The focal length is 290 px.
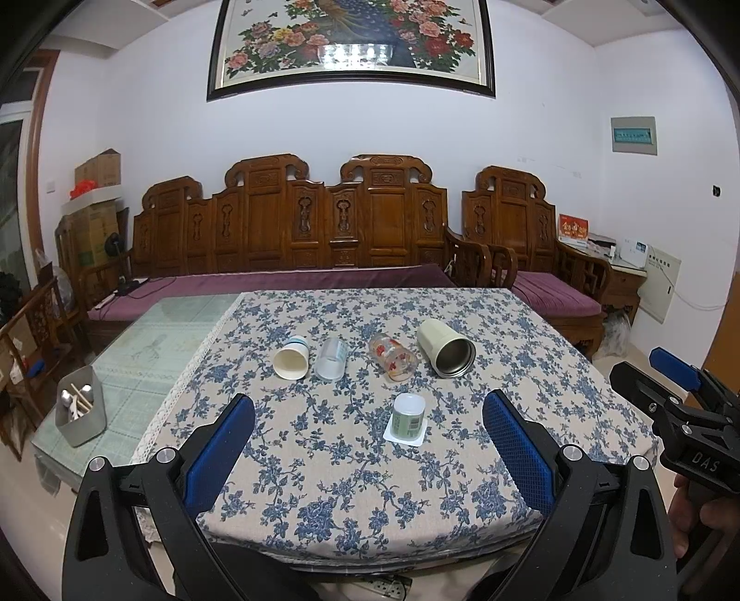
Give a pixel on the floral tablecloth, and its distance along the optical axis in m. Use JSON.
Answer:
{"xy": [351, 463], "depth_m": 0.371}

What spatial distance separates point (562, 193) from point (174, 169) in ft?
8.570

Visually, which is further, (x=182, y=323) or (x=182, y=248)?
(x=182, y=248)

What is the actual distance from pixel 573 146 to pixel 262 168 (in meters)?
2.108

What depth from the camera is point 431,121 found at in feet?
4.465

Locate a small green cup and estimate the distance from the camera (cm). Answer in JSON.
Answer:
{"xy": [408, 417], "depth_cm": 38.5}

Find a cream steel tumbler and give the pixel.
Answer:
(446, 348)

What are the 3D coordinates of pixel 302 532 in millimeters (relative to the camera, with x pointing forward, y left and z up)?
(263, 81, -265)

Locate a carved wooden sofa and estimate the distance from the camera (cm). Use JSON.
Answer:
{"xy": [296, 231], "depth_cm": 152.3}

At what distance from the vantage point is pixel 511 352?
62.0cm

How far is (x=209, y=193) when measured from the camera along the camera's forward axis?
1460mm

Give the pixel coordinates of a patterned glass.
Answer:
[393,357]

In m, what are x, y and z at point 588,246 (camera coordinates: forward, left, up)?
(1.513, -1.523, 0.473)

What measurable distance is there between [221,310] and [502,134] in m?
1.805

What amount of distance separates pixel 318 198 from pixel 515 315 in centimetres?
120.2

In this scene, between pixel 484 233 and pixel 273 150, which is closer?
pixel 273 150

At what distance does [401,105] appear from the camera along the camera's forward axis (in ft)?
4.313

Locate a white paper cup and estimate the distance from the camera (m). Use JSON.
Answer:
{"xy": [291, 357], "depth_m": 0.528}

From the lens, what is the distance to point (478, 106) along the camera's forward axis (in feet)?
4.284

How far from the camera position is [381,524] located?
0.280 metres

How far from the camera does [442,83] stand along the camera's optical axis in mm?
1239

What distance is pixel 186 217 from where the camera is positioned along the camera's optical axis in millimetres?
1452

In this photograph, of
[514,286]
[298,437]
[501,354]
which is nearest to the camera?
[298,437]
